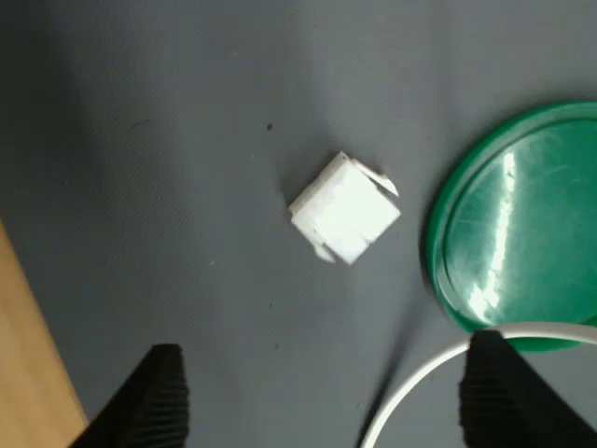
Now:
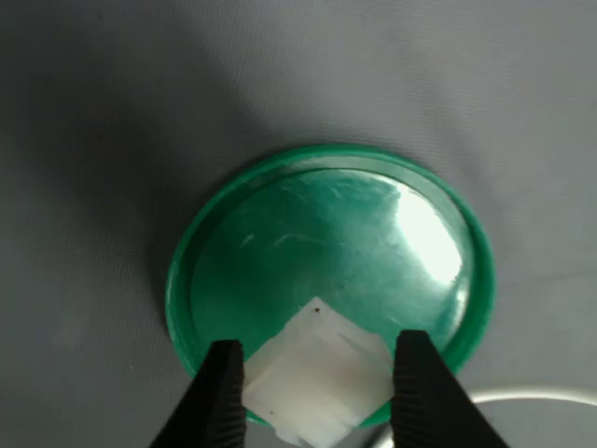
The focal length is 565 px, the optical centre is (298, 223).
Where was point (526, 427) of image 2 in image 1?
out of view
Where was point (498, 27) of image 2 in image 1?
out of view
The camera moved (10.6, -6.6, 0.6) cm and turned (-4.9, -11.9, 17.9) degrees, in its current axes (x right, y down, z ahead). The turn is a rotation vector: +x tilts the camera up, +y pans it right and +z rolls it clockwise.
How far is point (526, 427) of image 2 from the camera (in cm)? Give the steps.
Same point in image 1: out of view, so can't triangulate
Depth by eye ≈ 18.2 cm
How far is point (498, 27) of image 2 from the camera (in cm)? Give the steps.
Same point in image 1: out of view, so can't triangulate
Depth by eye ≈ 13.3 cm
